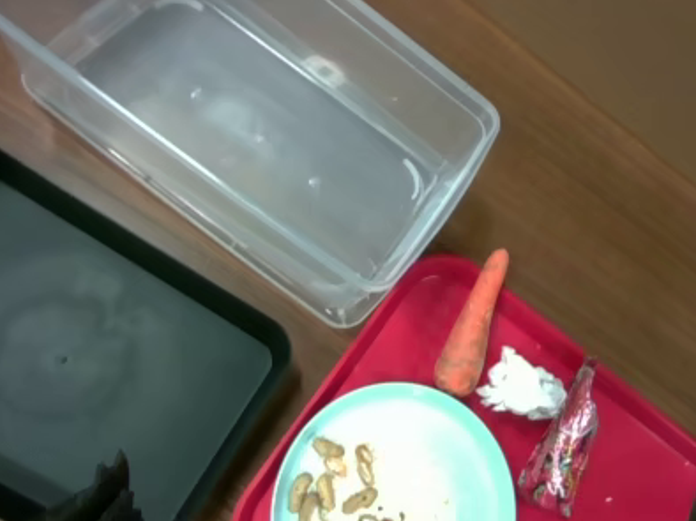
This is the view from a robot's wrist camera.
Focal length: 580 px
Question: Would you need to subtract from the red snack wrapper's x-coordinate to reach the centre's x?
Answer: yes

Question: Which direction, left or right, would you tug the black tray located at (50, 352) to get it farther from the middle of the image?
Answer: left

Question: Which way should the gripper drift, right or left, to bump into the black tray located at (50, 352)?
Answer: left

